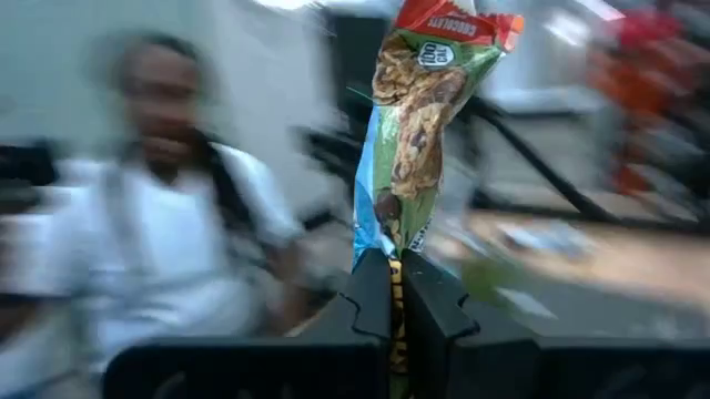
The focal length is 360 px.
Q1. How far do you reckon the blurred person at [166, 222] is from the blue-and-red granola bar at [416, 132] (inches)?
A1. 25.7 in

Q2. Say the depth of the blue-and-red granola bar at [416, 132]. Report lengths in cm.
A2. 10.2 cm

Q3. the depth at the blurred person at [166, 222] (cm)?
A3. 64.5 cm

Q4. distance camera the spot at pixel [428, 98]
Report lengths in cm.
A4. 10.4 cm

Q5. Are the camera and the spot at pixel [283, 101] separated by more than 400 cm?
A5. No

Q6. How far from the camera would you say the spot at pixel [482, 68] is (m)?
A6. 0.106 m

